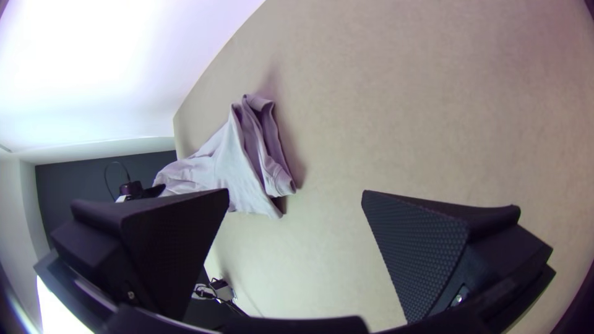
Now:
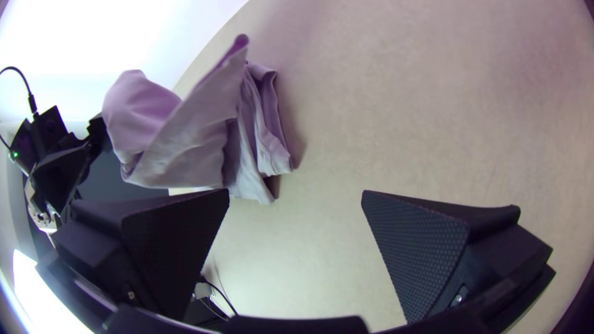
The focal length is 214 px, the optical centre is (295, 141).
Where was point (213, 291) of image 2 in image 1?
[235, 295]
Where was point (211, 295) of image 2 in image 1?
[233, 299]
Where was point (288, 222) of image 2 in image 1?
[297, 235]
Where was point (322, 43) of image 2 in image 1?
[313, 75]
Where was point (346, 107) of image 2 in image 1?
[338, 138]
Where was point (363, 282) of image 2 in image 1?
[363, 284]
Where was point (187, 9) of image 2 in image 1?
[182, 37]
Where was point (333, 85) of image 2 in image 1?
[325, 117]
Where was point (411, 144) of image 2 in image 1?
[395, 172]
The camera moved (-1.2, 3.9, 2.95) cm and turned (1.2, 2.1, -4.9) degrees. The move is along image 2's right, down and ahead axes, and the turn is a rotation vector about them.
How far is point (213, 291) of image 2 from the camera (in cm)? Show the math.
Match in image 1: (235, 295)
Lens distortion: too large to triangulate
Depth ≈ 49.6 cm
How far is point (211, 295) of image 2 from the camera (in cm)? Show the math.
Match in image 1: (233, 299)
Lens distortion: too large to triangulate
Depth ≈ 52.0 cm
